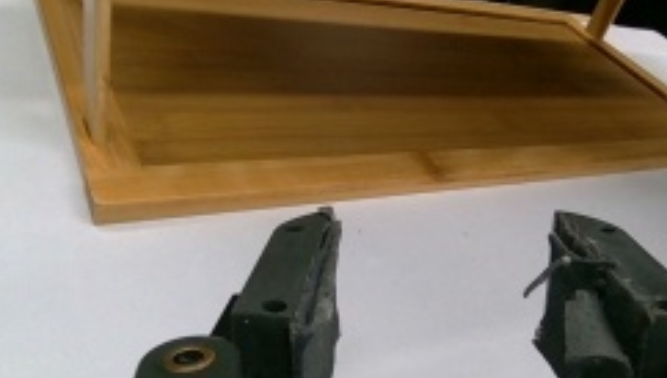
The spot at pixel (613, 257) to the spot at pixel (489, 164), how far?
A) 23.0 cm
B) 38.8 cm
A
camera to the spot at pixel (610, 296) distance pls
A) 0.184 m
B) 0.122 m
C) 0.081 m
C
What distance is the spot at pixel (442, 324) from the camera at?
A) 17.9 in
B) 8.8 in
B
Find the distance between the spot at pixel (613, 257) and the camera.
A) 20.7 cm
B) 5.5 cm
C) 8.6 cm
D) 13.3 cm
C
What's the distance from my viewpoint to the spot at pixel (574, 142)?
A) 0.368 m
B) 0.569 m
A
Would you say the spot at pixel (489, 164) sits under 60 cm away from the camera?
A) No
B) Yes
B
